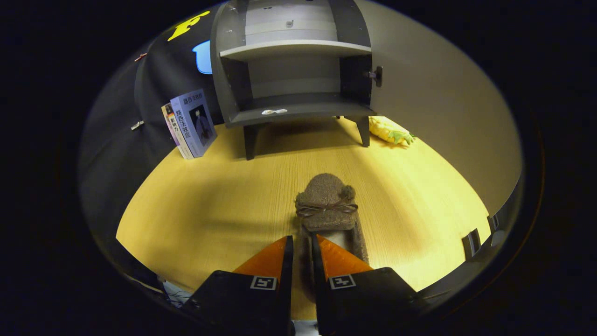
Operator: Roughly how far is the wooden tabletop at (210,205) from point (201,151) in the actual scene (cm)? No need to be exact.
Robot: 26cm
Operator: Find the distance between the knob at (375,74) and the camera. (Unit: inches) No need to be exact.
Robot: 9in
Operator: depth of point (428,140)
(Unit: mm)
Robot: 166mm
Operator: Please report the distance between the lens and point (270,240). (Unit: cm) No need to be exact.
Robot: 21cm
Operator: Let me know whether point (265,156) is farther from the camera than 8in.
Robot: Yes
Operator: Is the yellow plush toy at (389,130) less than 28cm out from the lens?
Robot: No
